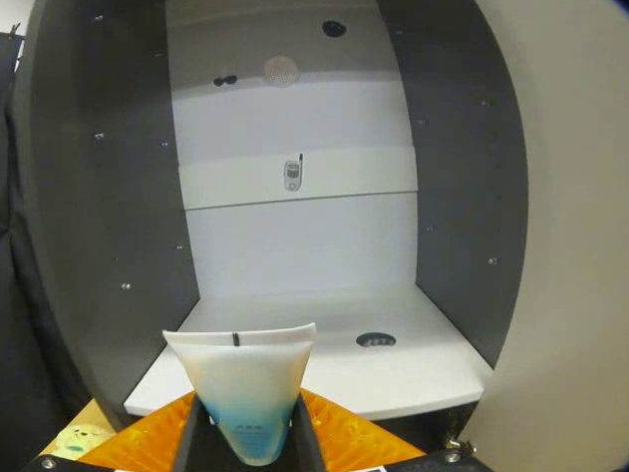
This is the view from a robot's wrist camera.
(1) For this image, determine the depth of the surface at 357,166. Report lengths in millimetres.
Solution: 142 mm
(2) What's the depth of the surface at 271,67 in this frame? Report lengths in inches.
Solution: 5.3 in
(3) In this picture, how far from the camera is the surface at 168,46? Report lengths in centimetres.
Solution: 12.8 cm
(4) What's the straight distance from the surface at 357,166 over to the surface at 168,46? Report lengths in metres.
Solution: 0.118 m
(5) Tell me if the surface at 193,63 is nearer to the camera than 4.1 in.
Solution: No
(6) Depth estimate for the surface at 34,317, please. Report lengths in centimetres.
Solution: 20.1 cm
